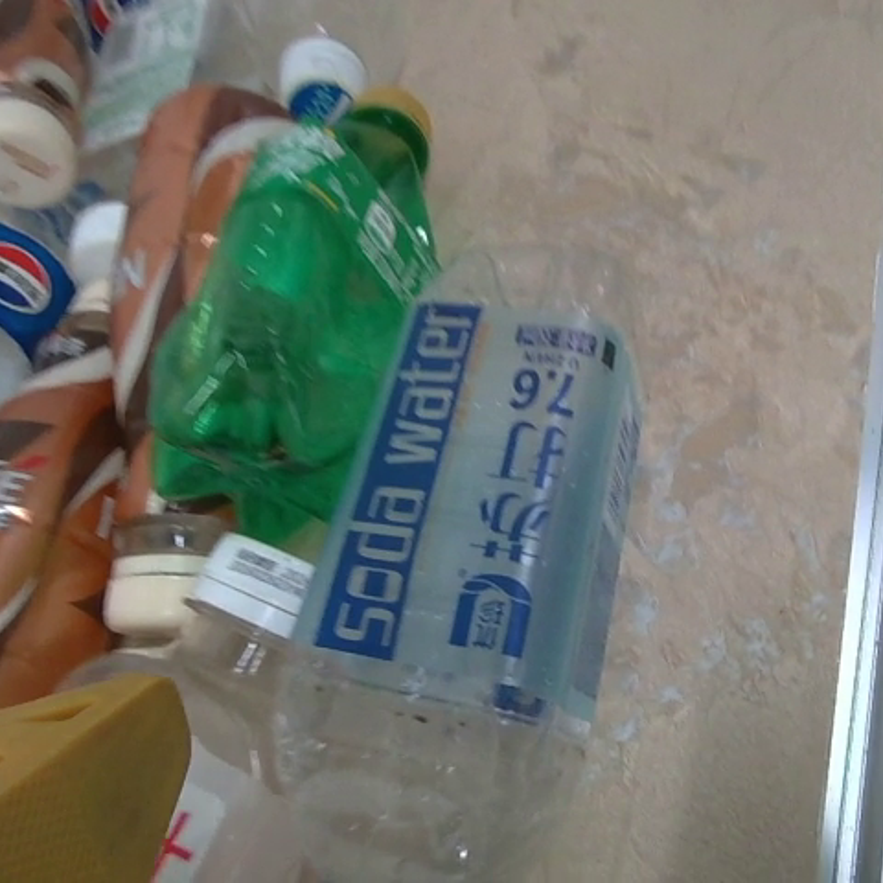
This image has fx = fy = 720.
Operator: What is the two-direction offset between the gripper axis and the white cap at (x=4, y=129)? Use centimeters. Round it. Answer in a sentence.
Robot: The alignment correction needed for the white cap at (x=4, y=129) in the tool frame is 17 cm to the left and 6 cm up.
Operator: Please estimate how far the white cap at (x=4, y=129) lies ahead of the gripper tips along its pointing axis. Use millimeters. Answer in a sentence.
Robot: The approach depth from the fingertips to the white cap at (x=4, y=129) is about 178 mm.
